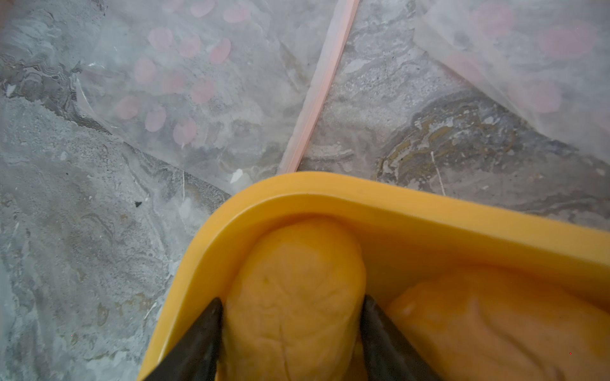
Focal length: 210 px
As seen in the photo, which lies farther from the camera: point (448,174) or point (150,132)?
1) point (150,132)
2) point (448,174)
1
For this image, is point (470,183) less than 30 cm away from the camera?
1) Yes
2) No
1
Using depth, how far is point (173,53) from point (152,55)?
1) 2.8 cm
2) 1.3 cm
1
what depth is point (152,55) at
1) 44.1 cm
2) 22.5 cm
2
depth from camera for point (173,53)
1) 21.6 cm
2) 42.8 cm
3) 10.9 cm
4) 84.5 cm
1
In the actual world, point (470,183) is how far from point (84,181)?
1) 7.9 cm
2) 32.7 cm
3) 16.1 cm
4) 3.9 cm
2
